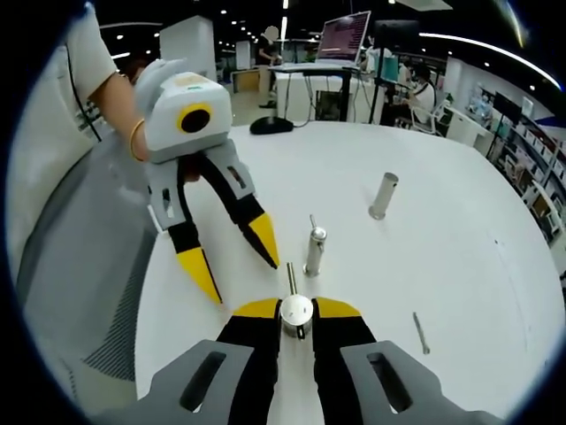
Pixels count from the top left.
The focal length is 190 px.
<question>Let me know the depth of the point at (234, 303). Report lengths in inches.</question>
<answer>6.4 in</answer>
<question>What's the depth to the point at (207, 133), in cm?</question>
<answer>13.0 cm</answer>
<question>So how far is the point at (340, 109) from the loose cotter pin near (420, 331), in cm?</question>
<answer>86.5 cm</answer>
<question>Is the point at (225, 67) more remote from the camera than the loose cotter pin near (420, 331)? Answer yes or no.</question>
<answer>Yes</answer>
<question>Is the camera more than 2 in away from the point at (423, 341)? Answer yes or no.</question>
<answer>Yes</answer>
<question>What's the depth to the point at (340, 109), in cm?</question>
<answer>74.0 cm</answer>
